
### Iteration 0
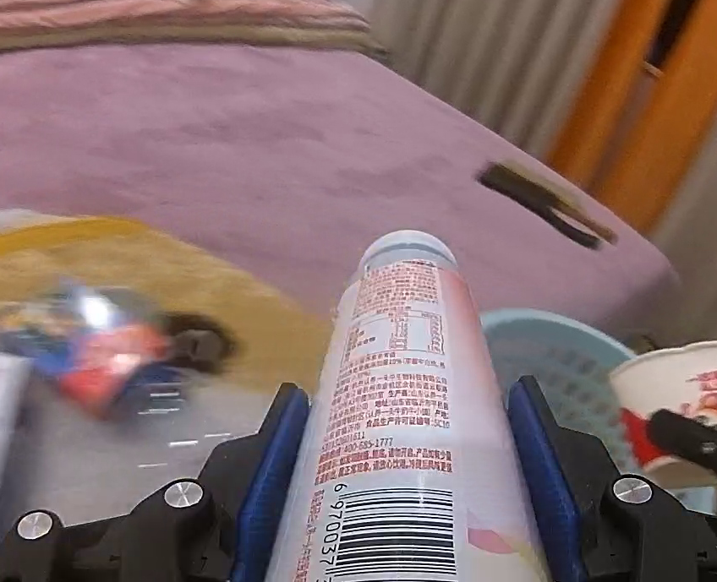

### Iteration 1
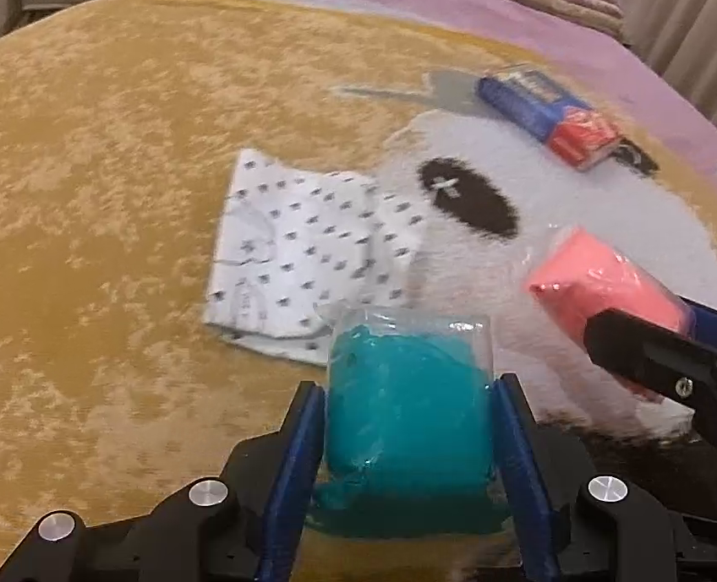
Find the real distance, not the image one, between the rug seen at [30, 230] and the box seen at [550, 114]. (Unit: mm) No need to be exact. ~287 millimetres
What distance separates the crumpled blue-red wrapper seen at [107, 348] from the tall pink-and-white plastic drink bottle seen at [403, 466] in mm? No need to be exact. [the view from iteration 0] ~228 millimetres
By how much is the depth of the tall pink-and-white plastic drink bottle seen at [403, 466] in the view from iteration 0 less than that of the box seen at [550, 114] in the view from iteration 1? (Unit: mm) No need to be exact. 209 millimetres
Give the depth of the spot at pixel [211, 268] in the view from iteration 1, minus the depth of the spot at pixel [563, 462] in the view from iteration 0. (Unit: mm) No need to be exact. 94 millimetres
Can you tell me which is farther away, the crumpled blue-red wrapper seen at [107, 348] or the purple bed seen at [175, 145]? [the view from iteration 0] the purple bed
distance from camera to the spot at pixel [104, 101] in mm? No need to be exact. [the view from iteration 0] ~970 millimetres
